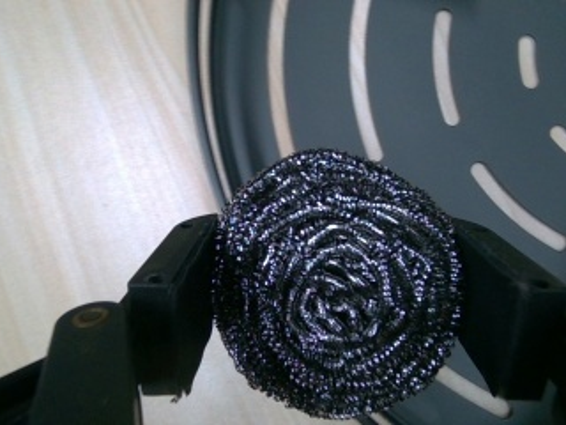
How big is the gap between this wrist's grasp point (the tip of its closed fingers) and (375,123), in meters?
0.094

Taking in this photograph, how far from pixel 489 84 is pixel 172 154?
15.7 centimetres

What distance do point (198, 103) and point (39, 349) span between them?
147 millimetres

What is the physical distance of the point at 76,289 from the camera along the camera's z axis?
0.637 ft

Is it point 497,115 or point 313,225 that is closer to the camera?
point 313,225

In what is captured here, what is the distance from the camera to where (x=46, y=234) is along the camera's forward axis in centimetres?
19.7

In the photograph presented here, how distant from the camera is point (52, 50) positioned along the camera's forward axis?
0.200 meters

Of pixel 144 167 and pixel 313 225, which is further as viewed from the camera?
pixel 144 167

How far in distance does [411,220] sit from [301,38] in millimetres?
150

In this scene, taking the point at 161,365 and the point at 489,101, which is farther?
the point at 489,101

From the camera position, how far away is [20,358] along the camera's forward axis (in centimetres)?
19.5

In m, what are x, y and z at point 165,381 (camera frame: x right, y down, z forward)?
(-0.021, 0.030, 0.068)

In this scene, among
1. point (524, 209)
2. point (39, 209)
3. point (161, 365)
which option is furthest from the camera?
point (39, 209)

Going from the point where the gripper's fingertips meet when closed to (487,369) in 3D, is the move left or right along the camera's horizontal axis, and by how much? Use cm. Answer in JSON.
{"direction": "right", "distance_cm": 2.8}

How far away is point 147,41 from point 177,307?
174mm

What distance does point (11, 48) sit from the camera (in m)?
0.202

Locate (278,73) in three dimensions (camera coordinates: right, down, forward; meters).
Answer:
(-0.002, -0.068, 0.189)

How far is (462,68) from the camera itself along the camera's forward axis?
18.2 cm

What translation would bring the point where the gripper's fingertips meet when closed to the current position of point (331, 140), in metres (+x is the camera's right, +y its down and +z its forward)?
(0.013, -0.041, 0.073)

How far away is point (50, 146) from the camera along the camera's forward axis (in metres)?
0.198

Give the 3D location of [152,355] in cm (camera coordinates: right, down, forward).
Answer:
(-2.2, 2.5, 6.6)

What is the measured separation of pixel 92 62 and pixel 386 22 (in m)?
0.149

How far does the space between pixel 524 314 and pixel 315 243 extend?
36 millimetres

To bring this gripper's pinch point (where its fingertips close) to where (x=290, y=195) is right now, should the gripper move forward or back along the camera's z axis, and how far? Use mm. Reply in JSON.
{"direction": "back", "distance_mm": 42}

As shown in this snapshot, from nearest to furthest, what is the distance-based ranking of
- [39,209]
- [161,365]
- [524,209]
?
[161,365] → [524,209] → [39,209]

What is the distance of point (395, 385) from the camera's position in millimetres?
69

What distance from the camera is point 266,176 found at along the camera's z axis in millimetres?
74
